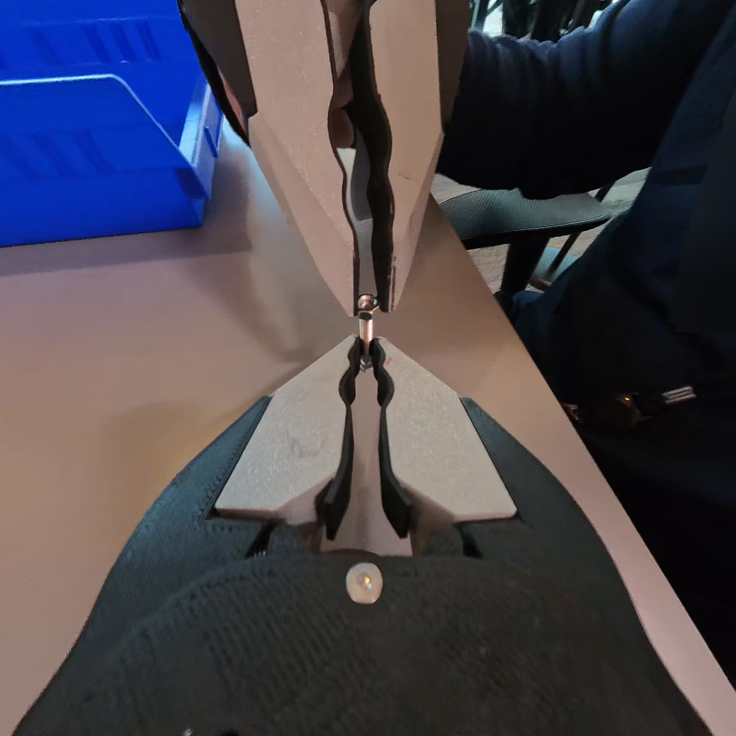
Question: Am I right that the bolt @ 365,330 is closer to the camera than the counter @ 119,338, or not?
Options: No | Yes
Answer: Yes

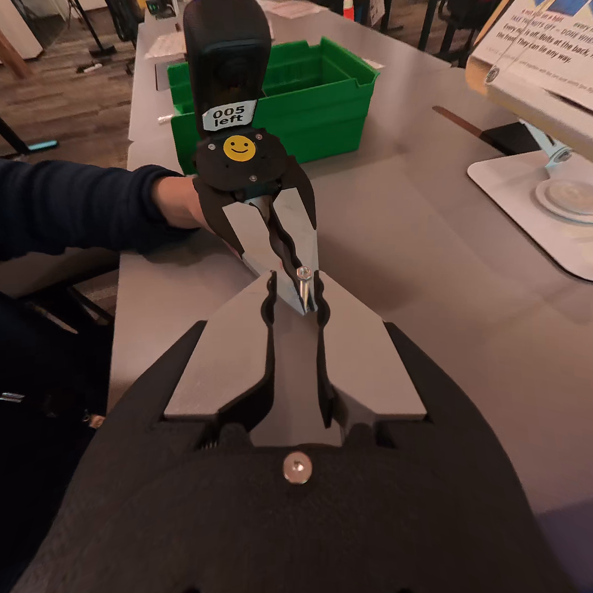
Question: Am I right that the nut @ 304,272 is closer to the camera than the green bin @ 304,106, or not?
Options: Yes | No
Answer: Yes

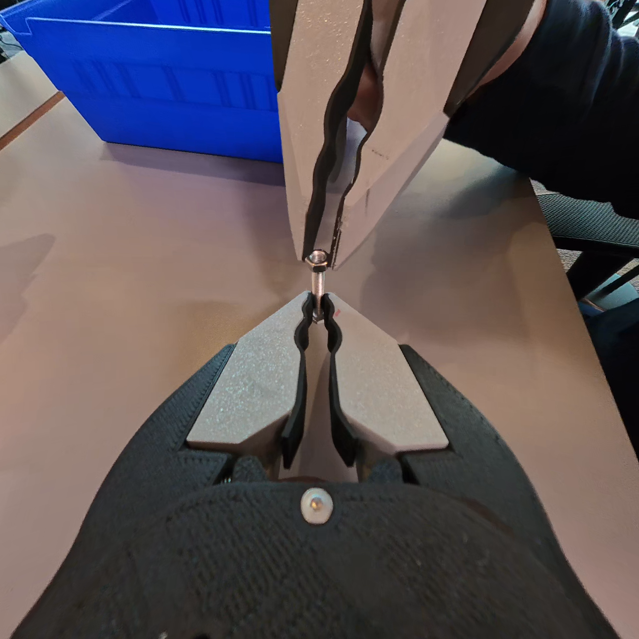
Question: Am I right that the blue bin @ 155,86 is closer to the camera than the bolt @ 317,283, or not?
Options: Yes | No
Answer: No

